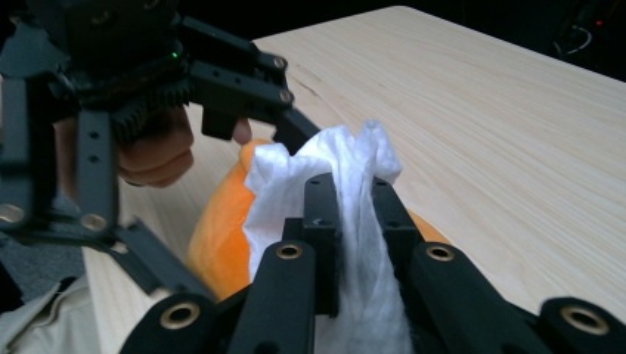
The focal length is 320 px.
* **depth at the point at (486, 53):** 46.5 cm
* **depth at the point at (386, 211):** 8.2 cm
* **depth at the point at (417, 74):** 42.2 cm
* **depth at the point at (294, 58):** 46.5 cm
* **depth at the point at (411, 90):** 39.3 cm
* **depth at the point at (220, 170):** 29.7 cm
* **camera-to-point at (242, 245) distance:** 10.7 cm
